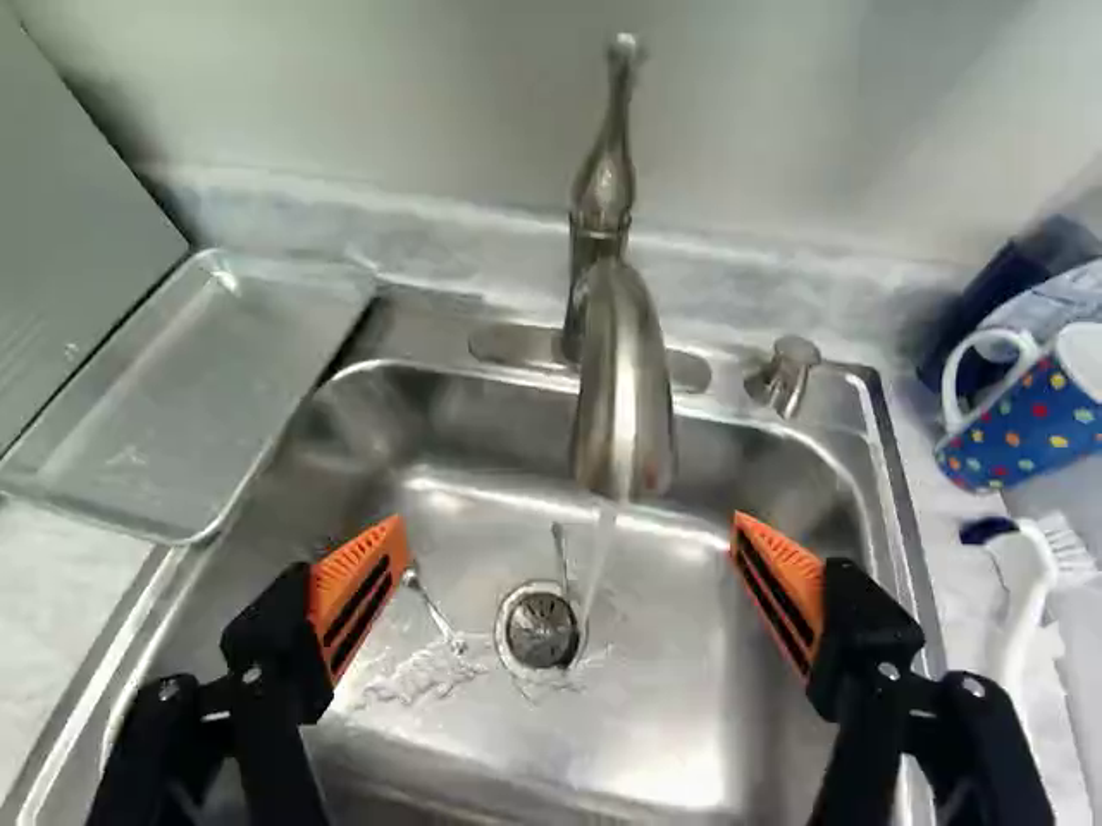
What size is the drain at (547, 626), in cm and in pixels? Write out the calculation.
Physical size ~ 10.0 cm
Edges: (496, 626), (577, 626)
Size in pixels = 577 - 496 = 81 px
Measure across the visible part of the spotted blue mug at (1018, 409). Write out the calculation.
Physical size ~ 12.3 cm
Edges: (1018, 331), (1018, 482)
Size in pixels = 482 - 331 = 151 px
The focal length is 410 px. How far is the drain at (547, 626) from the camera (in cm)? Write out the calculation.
Distance from the camera = focal length * physical size / size in pixels = 410 * 10.0 / 81 = 50.6 cm
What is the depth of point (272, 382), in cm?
41.9
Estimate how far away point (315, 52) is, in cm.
34.0
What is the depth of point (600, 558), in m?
0.543
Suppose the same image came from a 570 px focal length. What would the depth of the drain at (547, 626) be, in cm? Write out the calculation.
Distance from the camera = focal length * physical size / size in pixels = 570 * 10.0 / 81 = 70.4 cm
